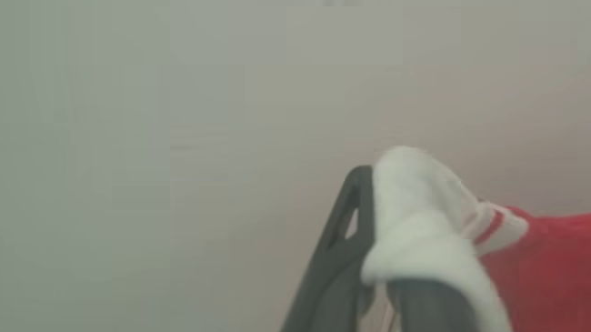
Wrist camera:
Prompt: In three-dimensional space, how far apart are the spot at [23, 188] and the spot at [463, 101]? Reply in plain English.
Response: A string stretched from the spot at [23, 188] to the spot at [463, 101] would measure 315 millimeters.

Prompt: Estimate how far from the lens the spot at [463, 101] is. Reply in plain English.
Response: The estimated depth of the spot at [463, 101] from the camera is 303 millimeters.

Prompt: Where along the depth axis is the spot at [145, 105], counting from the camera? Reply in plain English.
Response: Seen from the camera, the spot at [145, 105] lies at a depth of 321 millimeters.

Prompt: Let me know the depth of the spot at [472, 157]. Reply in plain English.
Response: Looking through the camera, the spot at [472, 157] is about 324 millimeters away.

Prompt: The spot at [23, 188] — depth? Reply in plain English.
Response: Looking through the camera, the spot at [23, 188] is about 359 millimeters away.

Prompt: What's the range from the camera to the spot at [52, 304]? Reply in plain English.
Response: The spot at [52, 304] sits 403 millimeters from the camera.

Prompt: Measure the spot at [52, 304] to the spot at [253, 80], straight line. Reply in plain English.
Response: The vector from the spot at [52, 304] to the spot at [253, 80] has a length of 249 millimeters.

